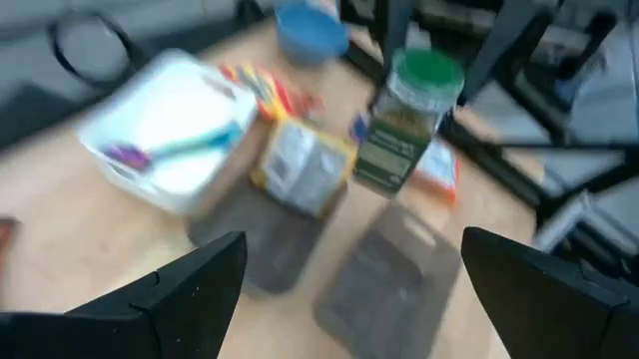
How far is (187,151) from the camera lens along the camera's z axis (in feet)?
1.537

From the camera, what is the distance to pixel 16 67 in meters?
1.329

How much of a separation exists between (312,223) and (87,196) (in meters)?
0.295

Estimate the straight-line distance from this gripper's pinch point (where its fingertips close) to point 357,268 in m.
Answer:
0.393

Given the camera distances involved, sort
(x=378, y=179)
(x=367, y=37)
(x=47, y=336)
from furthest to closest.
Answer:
(x=367, y=37), (x=378, y=179), (x=47, y=336)

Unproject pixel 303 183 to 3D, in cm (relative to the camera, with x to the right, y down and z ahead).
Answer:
(-2.6, 0.2, 44.3)

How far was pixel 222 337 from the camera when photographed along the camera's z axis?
3.51 inches

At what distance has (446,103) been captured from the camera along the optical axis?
0.600 ft

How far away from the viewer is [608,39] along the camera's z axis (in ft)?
0.652

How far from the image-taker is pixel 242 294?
408 millimetres

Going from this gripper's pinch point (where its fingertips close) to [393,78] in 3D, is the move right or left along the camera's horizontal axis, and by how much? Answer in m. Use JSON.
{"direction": "right", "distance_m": 0.031}

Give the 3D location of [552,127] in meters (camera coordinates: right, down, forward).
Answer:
(0.600, -0.145, 0.833)

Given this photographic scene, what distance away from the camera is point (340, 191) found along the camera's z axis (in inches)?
17.88

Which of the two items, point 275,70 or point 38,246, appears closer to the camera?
point 38,246

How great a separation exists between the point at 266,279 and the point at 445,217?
35.8cm

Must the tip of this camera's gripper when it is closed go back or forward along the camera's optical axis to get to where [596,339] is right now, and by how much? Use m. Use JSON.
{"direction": "back", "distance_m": 0.049}

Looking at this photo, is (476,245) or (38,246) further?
(38,246)

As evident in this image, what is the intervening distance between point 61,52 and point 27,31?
0.967 feet

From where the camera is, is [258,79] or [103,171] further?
[258,79]

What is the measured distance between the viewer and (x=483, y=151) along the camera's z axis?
0.702 meters

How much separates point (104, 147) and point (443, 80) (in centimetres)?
40.4

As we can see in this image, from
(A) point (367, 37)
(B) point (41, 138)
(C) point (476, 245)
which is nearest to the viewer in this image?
(C) point (476, 245)

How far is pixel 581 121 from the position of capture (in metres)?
0.830

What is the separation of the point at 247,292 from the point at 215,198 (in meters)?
0.139

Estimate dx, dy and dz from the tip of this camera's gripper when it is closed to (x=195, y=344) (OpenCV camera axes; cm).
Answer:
(-3.9, 1.8, -3.6)

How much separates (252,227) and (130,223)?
0.151 metres

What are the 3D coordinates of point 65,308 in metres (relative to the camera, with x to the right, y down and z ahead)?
(-0.270, 0.132, 0.336)
